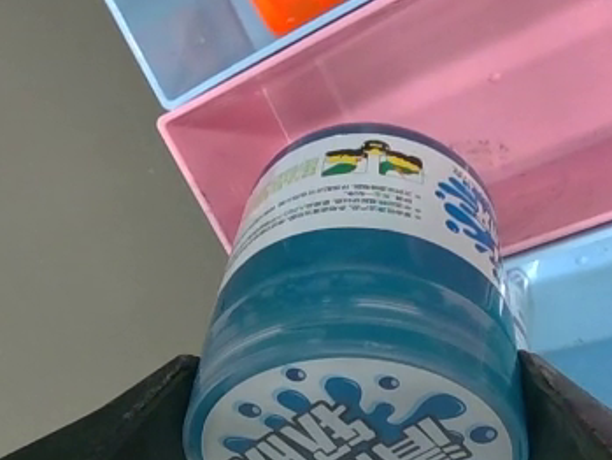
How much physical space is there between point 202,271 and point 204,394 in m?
0.194

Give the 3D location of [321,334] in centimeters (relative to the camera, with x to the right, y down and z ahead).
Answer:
(0.3, 1.6, 10.6)

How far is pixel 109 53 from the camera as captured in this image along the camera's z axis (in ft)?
0.933

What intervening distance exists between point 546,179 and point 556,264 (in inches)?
1.68

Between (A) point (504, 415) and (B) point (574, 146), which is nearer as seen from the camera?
(A) point (504, 415)

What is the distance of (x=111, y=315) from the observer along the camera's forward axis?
13.13 inches

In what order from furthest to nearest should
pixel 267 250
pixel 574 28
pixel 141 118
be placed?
pixel 141 118
pixel 574 28
pixel 267 250

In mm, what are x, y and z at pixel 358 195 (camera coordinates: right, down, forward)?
(10, -6, 131)

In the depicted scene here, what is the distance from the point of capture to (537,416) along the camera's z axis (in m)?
0.118

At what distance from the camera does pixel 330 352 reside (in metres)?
0.104

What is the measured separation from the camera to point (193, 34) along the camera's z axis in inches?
8.79

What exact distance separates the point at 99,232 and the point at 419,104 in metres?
0.160

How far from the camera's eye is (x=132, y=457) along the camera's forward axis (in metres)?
0.099

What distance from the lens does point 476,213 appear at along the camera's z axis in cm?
13.9

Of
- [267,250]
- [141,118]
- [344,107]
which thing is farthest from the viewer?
[141,118]

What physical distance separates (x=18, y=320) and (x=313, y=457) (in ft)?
0.922

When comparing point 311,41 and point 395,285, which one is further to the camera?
point 311,41

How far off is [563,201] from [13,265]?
265 mm

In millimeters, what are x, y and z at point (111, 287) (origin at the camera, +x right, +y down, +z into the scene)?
(-91, 27, 327)

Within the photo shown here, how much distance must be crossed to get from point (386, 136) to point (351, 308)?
2.05 inches

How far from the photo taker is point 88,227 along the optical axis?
12.56 inches

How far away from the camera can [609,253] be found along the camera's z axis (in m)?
0.239

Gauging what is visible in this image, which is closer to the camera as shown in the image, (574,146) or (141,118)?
(574,146)
